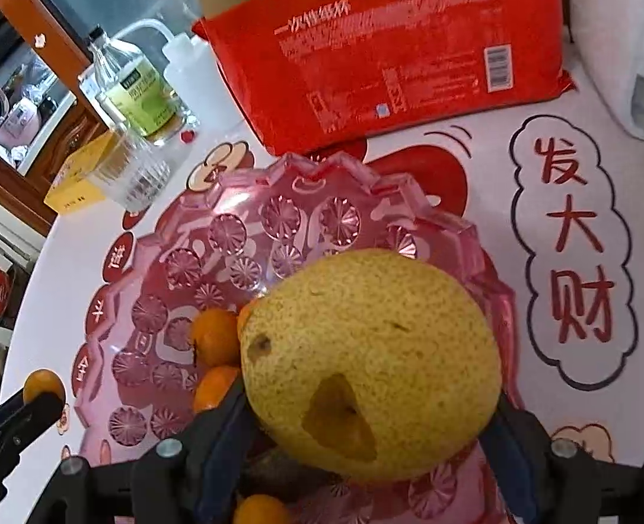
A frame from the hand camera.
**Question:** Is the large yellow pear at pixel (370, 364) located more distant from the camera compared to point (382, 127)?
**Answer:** No.

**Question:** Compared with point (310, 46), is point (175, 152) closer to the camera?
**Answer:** No.

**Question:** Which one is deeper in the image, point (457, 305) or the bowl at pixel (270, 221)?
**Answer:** bowl at pixel (270, 221)

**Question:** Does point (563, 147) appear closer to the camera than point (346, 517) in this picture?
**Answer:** No.

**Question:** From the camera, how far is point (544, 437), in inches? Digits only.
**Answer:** 3

